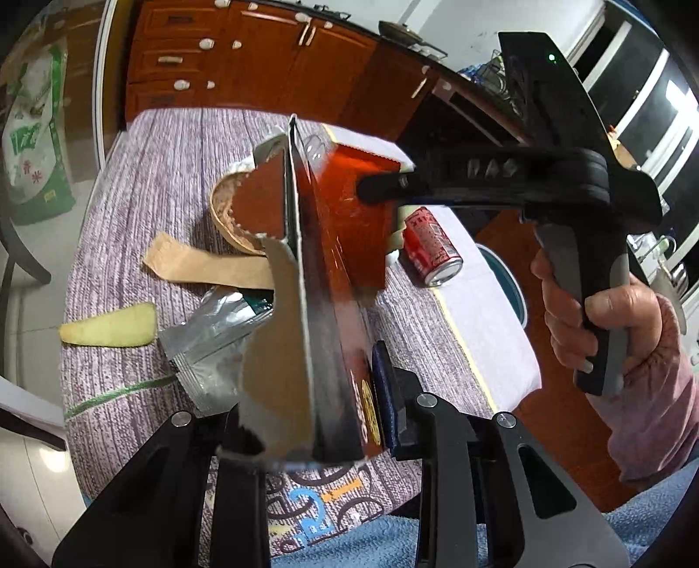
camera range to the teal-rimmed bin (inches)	23.6
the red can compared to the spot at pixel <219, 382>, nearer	spot at pixel <219, 382>
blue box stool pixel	no blue box stool in view
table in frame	yes
